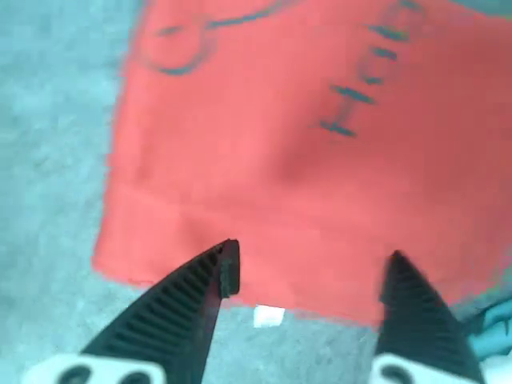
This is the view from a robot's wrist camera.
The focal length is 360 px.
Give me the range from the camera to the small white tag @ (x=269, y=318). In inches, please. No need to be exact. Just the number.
8
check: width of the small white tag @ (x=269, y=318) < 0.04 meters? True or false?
true
